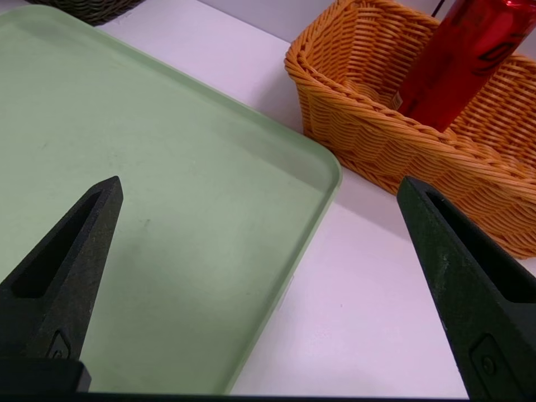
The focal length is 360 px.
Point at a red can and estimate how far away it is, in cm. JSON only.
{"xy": [486, 25], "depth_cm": 25.1}
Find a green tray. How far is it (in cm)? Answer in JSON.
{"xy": [24, 109], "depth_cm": 31.3}
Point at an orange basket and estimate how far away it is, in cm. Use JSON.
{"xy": [377, 146], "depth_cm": 28.6}
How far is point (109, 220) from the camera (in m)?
0.108
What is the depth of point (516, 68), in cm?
33.8
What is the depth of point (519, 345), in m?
0.065
